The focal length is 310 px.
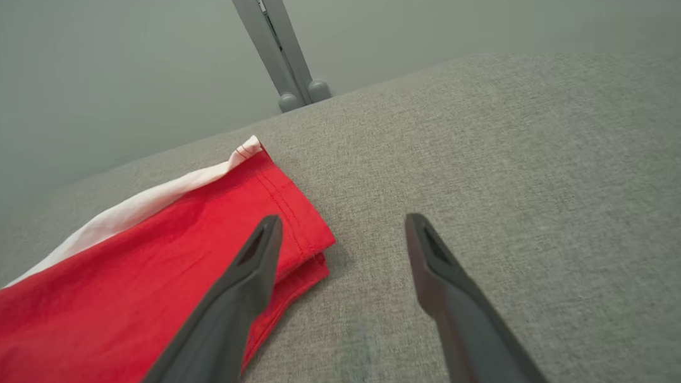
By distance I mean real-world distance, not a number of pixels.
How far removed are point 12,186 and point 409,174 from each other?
813 millimetres

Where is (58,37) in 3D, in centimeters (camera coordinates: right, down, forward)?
(-40.7, -22.3, 42.5)

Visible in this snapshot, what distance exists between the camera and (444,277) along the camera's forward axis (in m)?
0.078

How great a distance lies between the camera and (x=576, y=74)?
21.2cm

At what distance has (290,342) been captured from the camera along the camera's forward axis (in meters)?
0.141

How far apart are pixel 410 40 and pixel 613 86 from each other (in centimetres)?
34.9

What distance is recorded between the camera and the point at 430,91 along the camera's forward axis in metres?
0.240

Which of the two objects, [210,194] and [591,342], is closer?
[591,342]

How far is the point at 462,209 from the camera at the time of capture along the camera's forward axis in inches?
6.41

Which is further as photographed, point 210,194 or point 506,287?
point 210,194

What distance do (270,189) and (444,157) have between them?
109 mm

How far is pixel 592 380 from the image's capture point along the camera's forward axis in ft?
0.352

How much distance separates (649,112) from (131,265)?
0.318 m

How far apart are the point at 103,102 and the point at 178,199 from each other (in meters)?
0.446

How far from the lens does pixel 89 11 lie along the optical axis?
409mm

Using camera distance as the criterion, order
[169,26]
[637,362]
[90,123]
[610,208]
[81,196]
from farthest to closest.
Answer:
[90,123]
[169,26]
[81,196]
[610,208]
[637,362]

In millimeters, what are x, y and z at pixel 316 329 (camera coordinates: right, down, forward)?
(-11, 63, 141)

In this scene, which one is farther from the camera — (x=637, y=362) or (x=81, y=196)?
(x=81, y=196)

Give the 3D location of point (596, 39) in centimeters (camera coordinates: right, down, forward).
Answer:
(19.5, -11.6, 23.6)

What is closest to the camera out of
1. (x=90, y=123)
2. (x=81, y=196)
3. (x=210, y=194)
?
(x=210, y=194)

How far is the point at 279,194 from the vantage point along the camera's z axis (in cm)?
19.1

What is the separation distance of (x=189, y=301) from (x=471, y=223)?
0.152 m

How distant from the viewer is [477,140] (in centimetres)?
19.3
